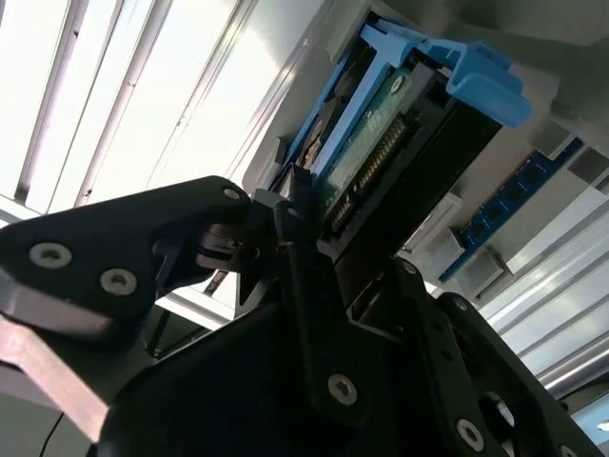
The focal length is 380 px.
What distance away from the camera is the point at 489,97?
0.084 meters

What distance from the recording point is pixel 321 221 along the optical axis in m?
0.127

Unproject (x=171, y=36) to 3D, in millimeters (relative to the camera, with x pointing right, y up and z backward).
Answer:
(-77, 112, -221)

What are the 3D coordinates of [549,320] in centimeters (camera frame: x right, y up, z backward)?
(22.0, -8.3, -33.3)

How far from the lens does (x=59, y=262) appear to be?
0.215 ft

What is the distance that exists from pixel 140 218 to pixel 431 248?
0.238m

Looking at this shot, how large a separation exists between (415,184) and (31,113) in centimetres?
26.4

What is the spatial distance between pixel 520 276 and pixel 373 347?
0.274m

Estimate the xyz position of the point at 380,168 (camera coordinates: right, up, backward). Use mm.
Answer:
(22, 16, -107)

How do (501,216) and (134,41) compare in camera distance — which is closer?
(134,41)

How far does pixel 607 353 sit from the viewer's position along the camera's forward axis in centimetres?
35.4

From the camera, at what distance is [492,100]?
0.084 metres

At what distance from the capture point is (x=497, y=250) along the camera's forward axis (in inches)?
11.23

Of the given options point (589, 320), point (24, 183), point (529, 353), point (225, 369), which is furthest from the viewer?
point (529, 353)

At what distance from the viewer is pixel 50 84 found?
0.782 ft

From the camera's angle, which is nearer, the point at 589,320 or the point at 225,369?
the point at 225,369

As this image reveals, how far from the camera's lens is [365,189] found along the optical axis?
11.2 cm

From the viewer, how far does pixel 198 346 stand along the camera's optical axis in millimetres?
68

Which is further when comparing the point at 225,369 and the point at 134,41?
the point at 134,41

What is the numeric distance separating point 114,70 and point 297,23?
0.117 meters

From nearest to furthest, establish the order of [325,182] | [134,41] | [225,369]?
1. [225,369]
2. [325,182]
3. [134,41]

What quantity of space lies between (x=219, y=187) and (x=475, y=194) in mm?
208

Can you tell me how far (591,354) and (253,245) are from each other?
0.398 metres
